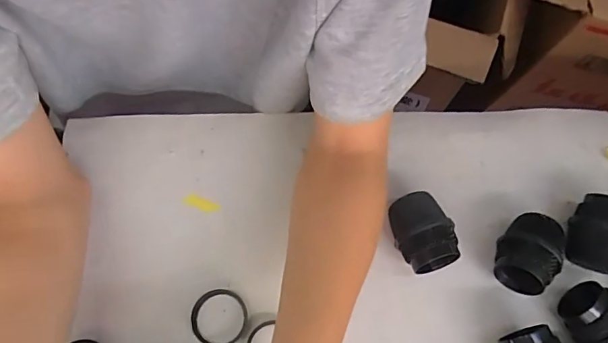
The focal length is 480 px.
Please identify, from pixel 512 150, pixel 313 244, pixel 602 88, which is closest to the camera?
pixel 313 244

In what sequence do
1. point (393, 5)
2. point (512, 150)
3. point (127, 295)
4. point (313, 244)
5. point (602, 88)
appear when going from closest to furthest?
point (393, 5), point (313, 244), point (127, 295), point (512, 150), point (602, 88)

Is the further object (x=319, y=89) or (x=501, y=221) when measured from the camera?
(x=501, y=221)

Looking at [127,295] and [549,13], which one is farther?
[549,13]

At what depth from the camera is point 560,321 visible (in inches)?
15.71

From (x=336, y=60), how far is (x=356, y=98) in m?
0.029

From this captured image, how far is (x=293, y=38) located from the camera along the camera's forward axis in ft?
1.086

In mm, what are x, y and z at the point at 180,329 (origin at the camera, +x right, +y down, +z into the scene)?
(-98, 126, 383)

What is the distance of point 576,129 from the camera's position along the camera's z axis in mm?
458

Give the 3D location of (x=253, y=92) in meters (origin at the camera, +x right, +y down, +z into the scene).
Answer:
(-0.046, -0.072, 0.438)

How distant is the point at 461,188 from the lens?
43.0 centimetres

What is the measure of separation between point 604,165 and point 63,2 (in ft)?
1.539

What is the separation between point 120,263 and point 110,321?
45mm

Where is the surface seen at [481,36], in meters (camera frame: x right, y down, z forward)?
(0.263, -0.200, 0.711)

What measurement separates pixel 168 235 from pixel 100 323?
8.6 cm

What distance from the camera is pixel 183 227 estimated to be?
41.3cm

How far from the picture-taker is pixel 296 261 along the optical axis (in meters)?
0.331

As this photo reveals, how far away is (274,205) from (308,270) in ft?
0.384

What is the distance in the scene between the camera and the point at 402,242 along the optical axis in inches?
15.24

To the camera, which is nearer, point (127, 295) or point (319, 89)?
point (319, 89)

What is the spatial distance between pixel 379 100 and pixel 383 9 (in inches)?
2.53

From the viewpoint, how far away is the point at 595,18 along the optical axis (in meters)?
0.730

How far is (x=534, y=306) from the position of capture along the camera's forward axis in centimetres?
39.4
